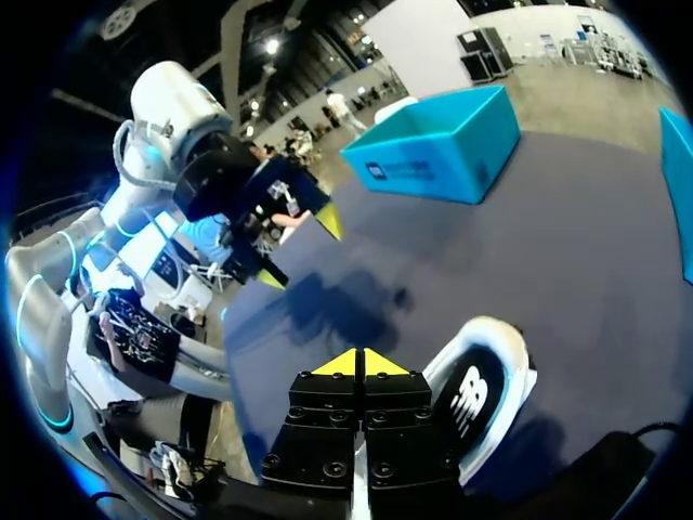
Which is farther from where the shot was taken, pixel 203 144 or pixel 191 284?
pixel 191 284

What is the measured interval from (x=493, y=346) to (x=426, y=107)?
68.1 centimetres

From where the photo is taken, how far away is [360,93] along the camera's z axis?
5884 millimetres

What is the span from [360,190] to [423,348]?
0.54m

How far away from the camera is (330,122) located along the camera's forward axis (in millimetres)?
6371

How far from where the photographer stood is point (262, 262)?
24.4cm

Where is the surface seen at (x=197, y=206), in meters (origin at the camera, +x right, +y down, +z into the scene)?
(-0.139, -0.051, 0.152)

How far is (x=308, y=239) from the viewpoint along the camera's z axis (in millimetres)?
665

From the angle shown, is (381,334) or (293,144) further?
(293,144)

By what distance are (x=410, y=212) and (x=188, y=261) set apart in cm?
458.0

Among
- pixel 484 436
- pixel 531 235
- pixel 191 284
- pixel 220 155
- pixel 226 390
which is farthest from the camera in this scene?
pixel 191 284

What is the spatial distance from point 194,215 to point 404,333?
282 mm

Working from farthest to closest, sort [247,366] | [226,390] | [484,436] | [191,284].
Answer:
[191,284]
[226,390]
[247,366]
[484,436]

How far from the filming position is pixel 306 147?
210.31 inches

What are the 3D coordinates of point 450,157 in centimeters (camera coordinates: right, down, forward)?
(14.3, -17.4, 31.5)

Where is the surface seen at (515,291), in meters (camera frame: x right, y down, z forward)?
(0.191, 0.031, 0.234)

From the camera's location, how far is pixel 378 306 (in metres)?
0.35

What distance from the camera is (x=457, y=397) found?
0.504ft

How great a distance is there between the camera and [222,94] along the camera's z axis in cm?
455.4

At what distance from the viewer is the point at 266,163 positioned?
19.1 centimetres

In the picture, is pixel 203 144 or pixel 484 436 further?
pixel 203 144

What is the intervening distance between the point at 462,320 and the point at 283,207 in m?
1.52

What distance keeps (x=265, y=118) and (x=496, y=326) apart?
8.07m
